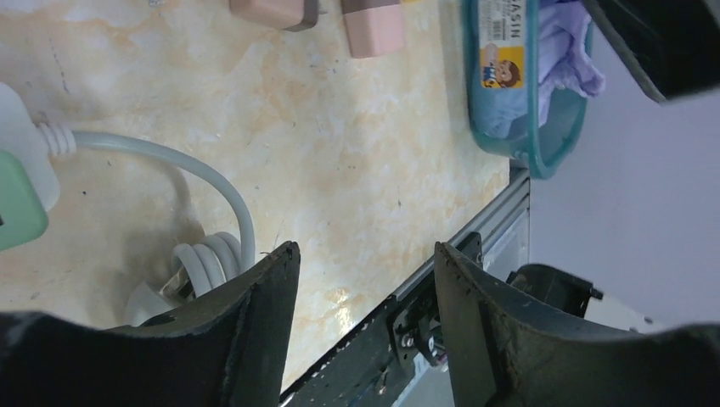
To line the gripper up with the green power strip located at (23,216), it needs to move 3.5 in to the left.
